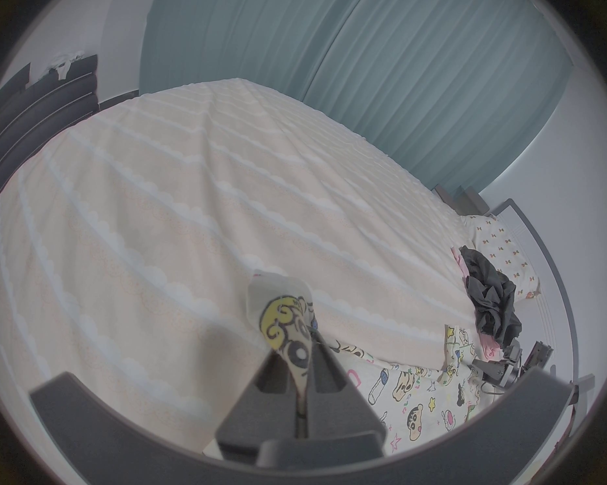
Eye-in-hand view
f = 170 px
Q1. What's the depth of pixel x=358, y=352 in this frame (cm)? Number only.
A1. 15.9

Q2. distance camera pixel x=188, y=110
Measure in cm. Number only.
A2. 27.8

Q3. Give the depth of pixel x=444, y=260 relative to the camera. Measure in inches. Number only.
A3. 16.2

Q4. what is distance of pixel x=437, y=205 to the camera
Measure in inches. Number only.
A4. 29.8

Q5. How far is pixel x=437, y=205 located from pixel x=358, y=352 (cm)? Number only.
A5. 94.8

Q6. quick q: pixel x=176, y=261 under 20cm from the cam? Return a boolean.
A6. true

